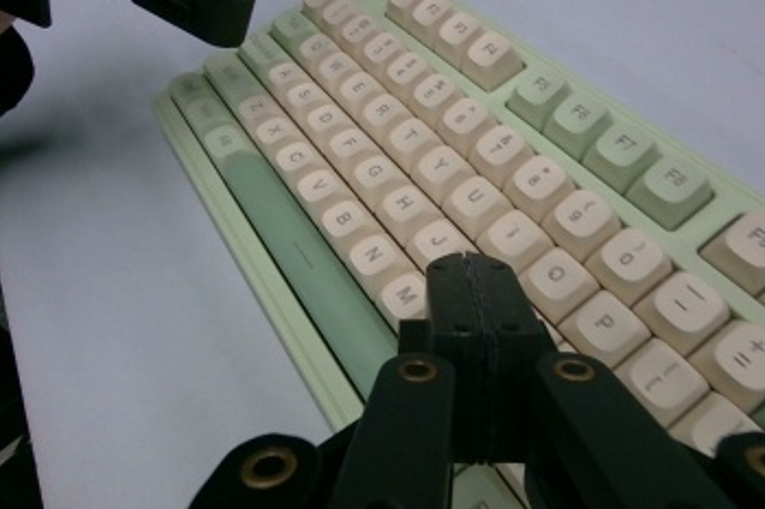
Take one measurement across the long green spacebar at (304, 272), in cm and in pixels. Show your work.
Actual size ~ 1.7 cm
Edge pixels: (289, 283), (333, 254)
Size in the image = sqrt((333 - 289)**2 + (283 - 254)**2) = 53 px
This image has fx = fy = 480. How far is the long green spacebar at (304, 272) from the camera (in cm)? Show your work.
Depth = focal length * actual size / size in the image = 480 * 1.7 / 53 = 15.4 cm
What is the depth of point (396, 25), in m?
0.217
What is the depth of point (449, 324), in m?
0.080
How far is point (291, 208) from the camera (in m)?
0.172
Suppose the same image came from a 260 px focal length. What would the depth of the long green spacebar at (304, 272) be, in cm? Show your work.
Depth = focal length * actual size / size in the image = 260 * 1.7 / 53 = 8.3 cm
